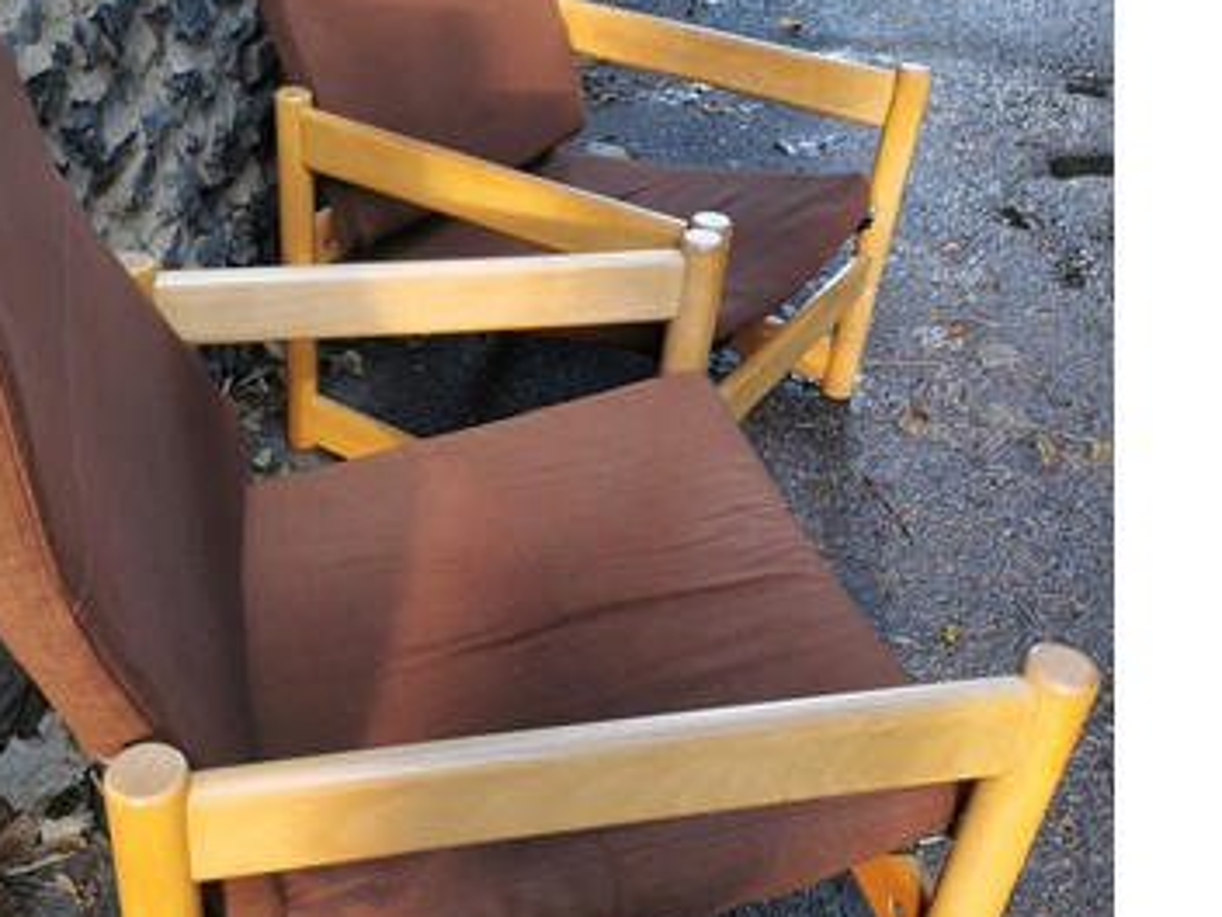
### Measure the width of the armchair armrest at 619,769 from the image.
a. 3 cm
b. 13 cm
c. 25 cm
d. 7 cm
d

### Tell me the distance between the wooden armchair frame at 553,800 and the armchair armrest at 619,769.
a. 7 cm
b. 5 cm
b

